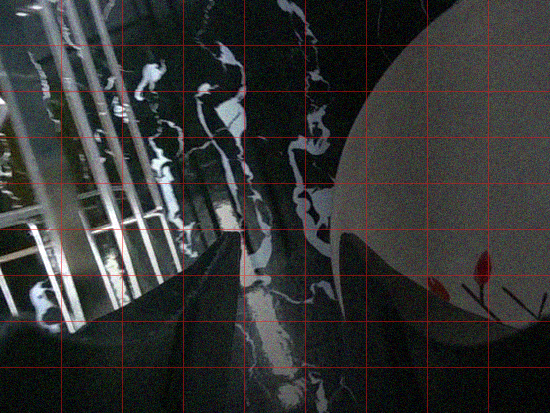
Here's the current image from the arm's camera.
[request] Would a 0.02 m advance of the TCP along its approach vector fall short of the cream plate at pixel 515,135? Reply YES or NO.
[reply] YES.
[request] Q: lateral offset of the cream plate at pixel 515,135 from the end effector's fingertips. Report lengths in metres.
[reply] 0.092 to the right
